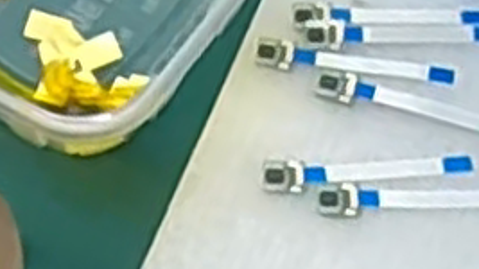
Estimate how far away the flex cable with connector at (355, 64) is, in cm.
35.3
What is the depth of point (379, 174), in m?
0.33
